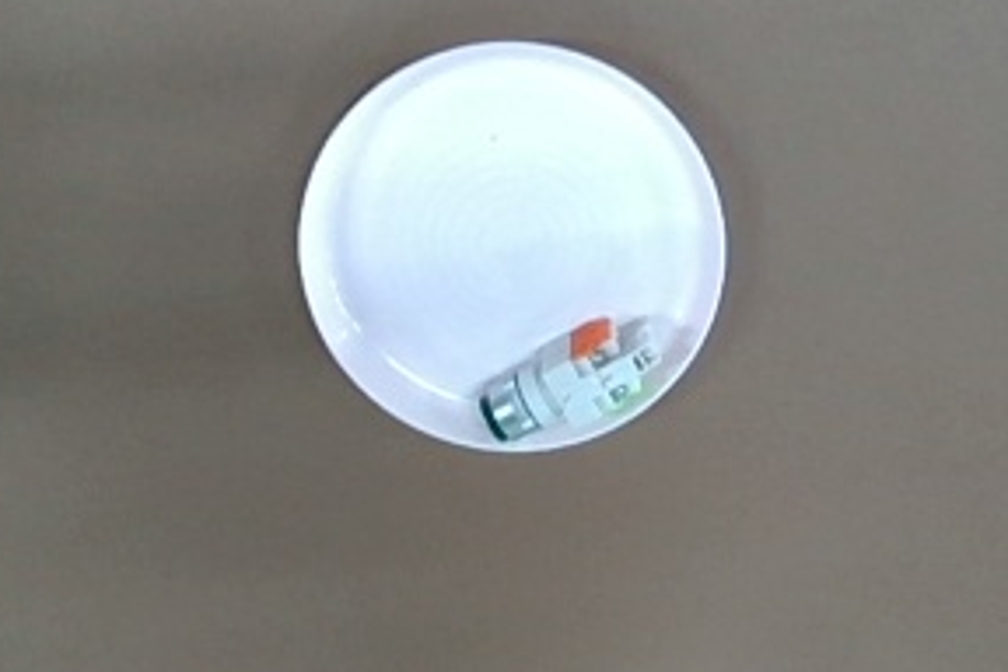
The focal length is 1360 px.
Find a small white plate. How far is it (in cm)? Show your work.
Location: (505, 194)
Endpoints: (299, 246), (722, 246)
Span in pixels = 722 − 299 = 423 px
Physical span ≈ 18.4 cm
Distance from the camera = focal length × physical span / span in pixels = 1360 × 18.4 / 423 = 59.2 cm
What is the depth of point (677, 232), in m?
0.60
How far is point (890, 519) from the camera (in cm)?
64.7
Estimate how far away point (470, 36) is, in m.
0.58
